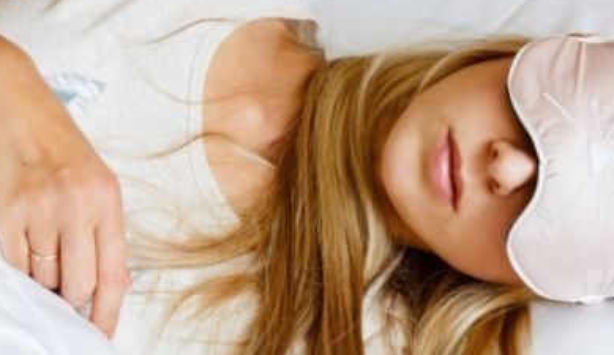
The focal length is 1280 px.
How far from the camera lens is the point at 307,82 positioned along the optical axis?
1316mm

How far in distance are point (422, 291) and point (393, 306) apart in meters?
0.04

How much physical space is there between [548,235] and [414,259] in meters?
0.23

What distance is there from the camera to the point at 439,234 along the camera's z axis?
1.14 metres

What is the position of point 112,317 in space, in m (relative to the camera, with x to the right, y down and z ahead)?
(-0.16, 0.12, 1.06)

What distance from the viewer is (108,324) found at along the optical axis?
106 cm

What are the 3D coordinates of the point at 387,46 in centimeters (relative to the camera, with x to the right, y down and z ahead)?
(9, -15, 143)

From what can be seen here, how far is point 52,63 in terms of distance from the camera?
1198 mm

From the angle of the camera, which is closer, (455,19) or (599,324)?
(599,324)

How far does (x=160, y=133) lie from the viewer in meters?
1.23

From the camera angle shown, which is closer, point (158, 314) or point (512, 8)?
point (158, 314)

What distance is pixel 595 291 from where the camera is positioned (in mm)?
1105

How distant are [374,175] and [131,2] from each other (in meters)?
0.29

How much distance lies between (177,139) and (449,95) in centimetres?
27

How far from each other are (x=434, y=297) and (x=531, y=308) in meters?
0.09

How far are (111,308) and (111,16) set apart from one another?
31cm

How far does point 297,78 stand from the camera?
4.31 feet

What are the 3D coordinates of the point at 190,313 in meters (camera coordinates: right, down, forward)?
(-0.10, 0.12, 1.16)

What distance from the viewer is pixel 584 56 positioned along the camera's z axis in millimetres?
1091

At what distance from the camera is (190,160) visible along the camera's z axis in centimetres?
121

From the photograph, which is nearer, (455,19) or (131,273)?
(131,273)
